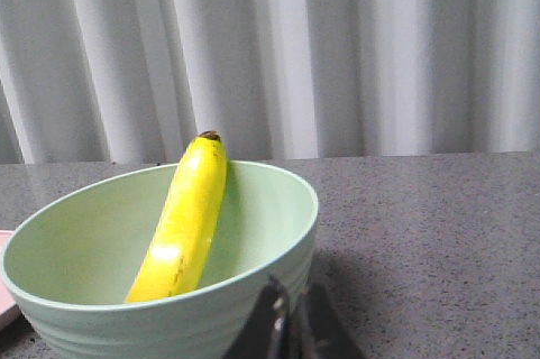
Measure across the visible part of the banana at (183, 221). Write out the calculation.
True size ≈ 4.1 cm
Edge pixels: (162, 213), (214, 233)
Apparent size = √((214 − 162)² + (233 − 213)²) = 56 px
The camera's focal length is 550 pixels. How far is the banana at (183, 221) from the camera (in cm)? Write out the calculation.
Depth = focal length × true size ÷ apparent size = 550 × 4.1 ÷ 56 = 40.3 cm
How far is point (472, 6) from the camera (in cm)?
63.6
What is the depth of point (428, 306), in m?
0.40
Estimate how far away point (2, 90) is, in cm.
80.2
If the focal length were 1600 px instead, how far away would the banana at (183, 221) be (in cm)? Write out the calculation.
Depth = focal length × true size ÷ apparent size = 1600 × 4.1 ÷ 56 = 117.1 cm
